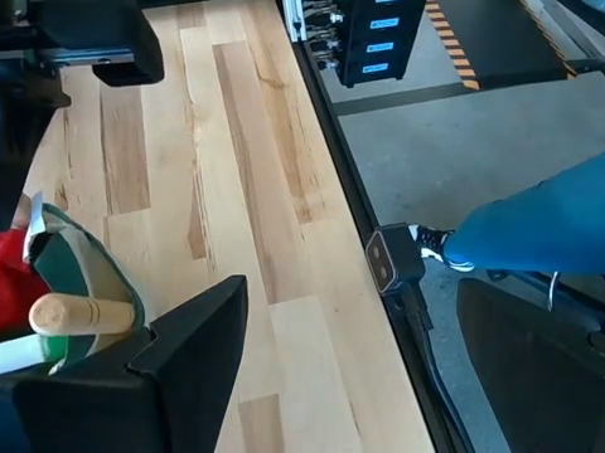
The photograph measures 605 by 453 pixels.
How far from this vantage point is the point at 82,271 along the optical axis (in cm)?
22.9

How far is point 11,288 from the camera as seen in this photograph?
0.229 m

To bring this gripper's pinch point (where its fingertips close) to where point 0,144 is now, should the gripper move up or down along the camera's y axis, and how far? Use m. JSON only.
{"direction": "up", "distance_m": 0.059}

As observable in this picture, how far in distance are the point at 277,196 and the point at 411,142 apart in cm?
132.8

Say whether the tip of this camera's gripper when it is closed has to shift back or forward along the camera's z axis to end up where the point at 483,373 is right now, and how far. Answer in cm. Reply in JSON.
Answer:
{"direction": "back", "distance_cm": 1.7}

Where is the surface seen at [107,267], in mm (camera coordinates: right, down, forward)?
(-117, 25, 248)

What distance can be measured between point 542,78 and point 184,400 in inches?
86.46

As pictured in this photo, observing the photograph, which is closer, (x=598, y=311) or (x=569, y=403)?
(x=569, y=403)

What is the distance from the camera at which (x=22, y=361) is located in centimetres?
19.3

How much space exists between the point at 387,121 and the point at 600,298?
997mm

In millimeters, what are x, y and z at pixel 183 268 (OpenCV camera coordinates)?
(-105, 37, 365)

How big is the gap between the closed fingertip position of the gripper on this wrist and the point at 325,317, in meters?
0.244

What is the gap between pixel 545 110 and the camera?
172.1 centimetres

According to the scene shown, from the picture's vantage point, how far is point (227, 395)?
9.0 centimetres

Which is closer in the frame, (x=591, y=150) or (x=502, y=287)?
(x=502, y=287)

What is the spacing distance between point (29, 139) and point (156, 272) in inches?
6.60

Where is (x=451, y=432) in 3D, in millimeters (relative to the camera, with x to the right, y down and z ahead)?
(113, 156, 303)

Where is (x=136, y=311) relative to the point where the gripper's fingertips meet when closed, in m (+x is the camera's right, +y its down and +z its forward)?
(-0.112, 0.031, 0.136)

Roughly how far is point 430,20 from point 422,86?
0.479 m

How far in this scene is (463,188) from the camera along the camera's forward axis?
1510 mm

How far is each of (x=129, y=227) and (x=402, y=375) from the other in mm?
276

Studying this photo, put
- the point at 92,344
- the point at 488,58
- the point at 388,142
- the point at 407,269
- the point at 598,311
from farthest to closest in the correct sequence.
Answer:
the point at 488,58 → the point at 388,142 → the point at 598,311 → the point at 407,269 → the point at 92,344

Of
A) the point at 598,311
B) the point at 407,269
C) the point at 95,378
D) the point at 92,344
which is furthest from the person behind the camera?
the point at 598,311

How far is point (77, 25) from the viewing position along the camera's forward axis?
18.5 cm

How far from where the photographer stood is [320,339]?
0.337 m

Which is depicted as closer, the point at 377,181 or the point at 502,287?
the point at 502,287

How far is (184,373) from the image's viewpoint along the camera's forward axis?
0.226 ft
